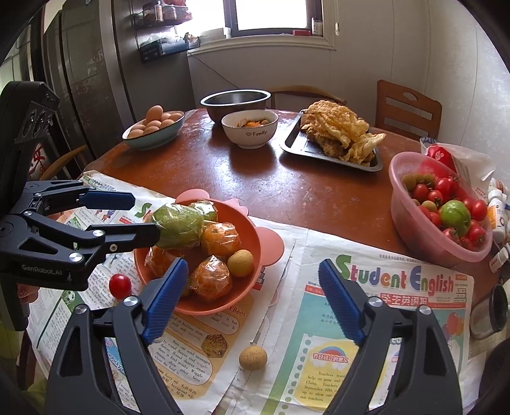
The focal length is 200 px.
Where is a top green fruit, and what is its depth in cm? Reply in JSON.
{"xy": [178, 231], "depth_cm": 16.5}
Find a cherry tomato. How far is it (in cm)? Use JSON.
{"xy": [120, 286], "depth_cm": 16.8}
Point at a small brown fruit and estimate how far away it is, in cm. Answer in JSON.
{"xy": [252, 358], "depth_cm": 12.3}
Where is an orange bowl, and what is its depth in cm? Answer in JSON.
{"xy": [252, 230], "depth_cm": 20.9}
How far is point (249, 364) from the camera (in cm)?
12.1
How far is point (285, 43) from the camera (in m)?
0.790
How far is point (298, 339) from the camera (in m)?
0.147
